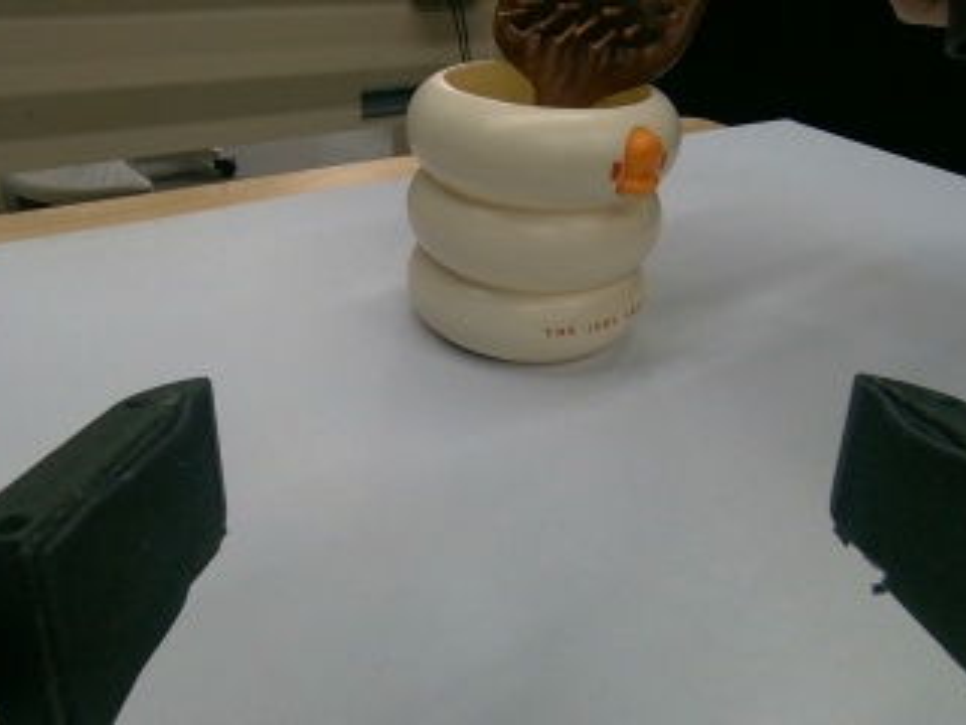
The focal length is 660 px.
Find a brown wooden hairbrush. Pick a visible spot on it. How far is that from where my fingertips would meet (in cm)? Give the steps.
Where the fingertips would meet: pixel (512, 406), depth ~ 11.4 cm
Brown wooden hairbrush: pixel (590, 49), depth ~ 23.9 cm
Forward = object depth - fingertip depth = 23.9 - 11.4 = 12.5 cm
Right of the fingertips ~ 3.9 cm
Down from the fingertips ~ -12.2 cm
Distance = sqrt(forward**2 + right**2 + down**2) = sqrt(12.5**2 + 3.9**2 + (-12.2)**2) = 17.9 cm
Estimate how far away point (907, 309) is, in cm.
31.8
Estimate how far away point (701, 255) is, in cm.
35.7
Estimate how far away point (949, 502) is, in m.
0.071
